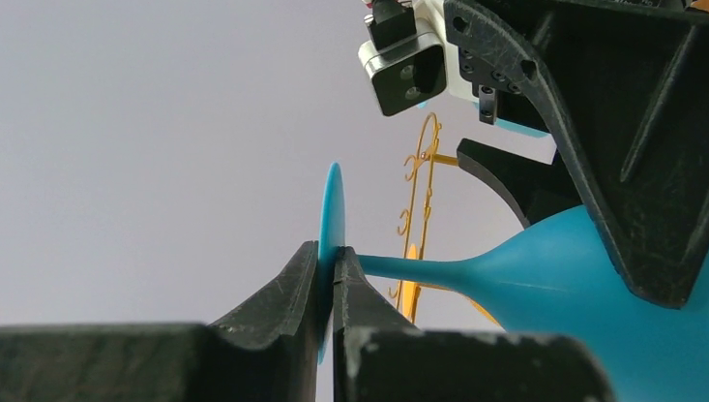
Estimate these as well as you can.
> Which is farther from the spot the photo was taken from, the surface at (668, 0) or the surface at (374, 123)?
the surface at (374, 123)
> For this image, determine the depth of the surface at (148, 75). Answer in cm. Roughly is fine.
roughly 51 centimetres
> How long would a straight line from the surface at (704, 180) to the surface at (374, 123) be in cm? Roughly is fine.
roughly 46 centimetres
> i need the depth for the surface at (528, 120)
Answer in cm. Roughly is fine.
roughly 22 centimetres
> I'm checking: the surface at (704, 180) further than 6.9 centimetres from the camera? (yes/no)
yes
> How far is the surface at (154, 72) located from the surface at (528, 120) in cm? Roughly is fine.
roughly 46 centimetres
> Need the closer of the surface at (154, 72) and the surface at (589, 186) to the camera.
the surface at (589, 186)
